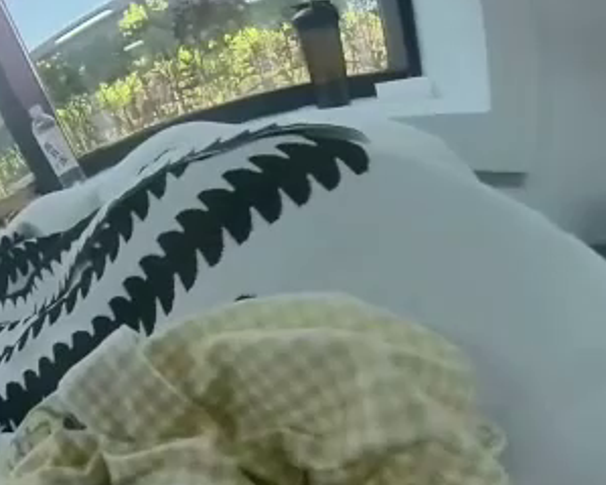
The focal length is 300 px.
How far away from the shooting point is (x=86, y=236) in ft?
0.676

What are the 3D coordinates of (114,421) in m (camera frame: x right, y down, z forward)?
(-0.059, 0.056, 0.074)

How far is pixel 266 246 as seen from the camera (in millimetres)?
144

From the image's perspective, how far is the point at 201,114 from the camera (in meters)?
0.706

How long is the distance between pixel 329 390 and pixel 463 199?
0.122m

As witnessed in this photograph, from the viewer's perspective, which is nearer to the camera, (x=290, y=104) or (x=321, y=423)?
(x=321, y=423)

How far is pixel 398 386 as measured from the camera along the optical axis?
85 mm

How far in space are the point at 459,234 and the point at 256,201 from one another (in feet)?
0.311

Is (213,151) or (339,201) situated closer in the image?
(339,201)

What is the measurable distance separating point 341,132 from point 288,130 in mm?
30

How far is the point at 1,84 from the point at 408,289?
947 millimetres

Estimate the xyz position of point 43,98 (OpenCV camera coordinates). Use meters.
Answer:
(-0.607, -0.431, 0.620)

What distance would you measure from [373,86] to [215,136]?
59.8 centimetres

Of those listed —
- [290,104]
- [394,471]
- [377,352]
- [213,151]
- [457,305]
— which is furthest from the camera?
[290,104]

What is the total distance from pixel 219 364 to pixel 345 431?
42 mm

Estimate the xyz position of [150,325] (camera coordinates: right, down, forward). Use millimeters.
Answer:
(-77, 40, 140)

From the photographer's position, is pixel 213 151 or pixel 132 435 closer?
pixel 132 435

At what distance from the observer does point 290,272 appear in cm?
13.5

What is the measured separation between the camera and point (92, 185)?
15.08 inches

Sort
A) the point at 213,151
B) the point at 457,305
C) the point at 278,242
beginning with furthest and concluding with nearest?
1. the point at 213,151
2. the point at 278,242
3. the point at 457,305

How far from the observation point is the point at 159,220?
169 millimetres

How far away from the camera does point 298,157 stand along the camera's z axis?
0.174 m

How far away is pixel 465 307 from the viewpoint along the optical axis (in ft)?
0.407
